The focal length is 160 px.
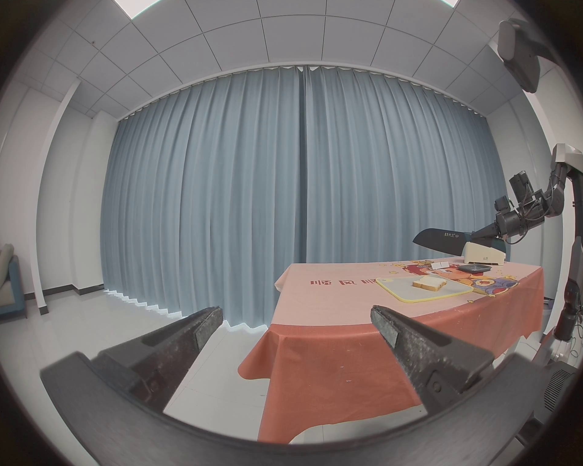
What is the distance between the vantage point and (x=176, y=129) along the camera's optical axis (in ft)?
4.490

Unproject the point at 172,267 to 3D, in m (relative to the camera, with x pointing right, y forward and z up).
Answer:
(-1.223, 1.376, -0.354)

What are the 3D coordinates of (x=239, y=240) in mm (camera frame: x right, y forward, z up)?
(-462, 1366, -63)

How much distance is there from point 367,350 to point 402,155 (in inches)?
66.73

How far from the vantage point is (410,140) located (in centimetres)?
123.1

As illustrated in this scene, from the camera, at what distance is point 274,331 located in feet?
0.738

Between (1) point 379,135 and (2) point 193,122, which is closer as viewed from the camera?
(1) point 379,135

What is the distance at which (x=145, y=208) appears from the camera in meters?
1.386

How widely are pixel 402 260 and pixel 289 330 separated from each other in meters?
1.442

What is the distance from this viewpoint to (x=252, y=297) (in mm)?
1328

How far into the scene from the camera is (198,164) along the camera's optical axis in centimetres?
135.3

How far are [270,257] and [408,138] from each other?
1.786m

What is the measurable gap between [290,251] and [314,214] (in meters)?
0.359

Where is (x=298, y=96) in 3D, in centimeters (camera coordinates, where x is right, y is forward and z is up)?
(7.4, 128.8, 137.9)

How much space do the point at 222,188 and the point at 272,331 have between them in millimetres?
1407

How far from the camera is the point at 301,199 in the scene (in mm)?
1303

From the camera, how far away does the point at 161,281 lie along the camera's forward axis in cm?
139.5

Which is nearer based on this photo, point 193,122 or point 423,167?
point 423,167

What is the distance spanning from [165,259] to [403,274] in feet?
6.357

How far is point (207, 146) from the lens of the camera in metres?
1.355
